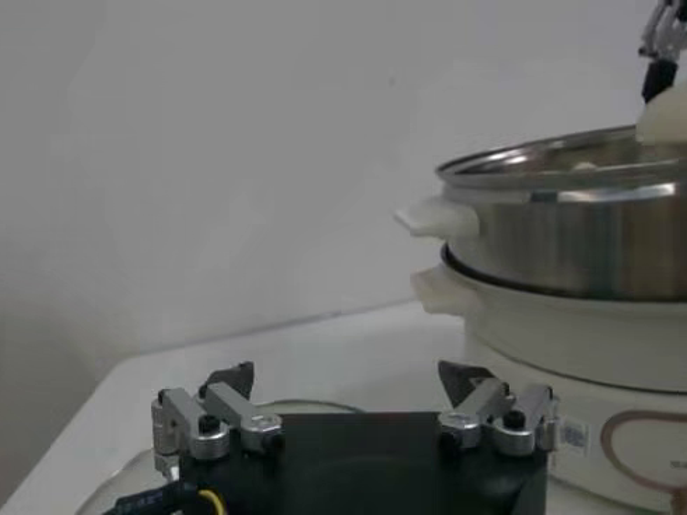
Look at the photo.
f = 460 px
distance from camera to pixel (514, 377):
32.2 centimeters
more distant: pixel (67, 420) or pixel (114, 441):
pixel (67, 420)
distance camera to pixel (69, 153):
61.3 centimeters
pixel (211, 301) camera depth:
68.4 centimeters
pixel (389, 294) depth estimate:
71.3 centimeters
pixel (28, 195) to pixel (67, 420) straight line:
35.6 centimeters
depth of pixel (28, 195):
61.9 centimeters
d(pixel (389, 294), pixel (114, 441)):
41.9 centimeters
